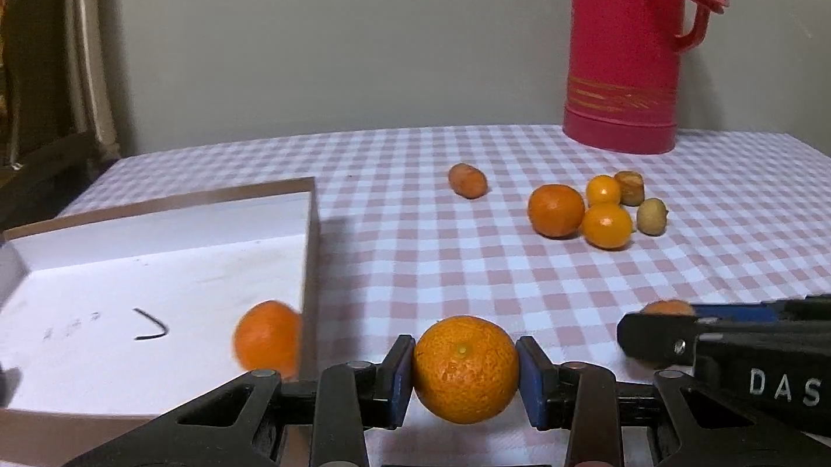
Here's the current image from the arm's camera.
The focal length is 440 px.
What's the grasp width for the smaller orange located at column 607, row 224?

3.7 cm

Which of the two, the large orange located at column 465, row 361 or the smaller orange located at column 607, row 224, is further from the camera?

the smaller orange

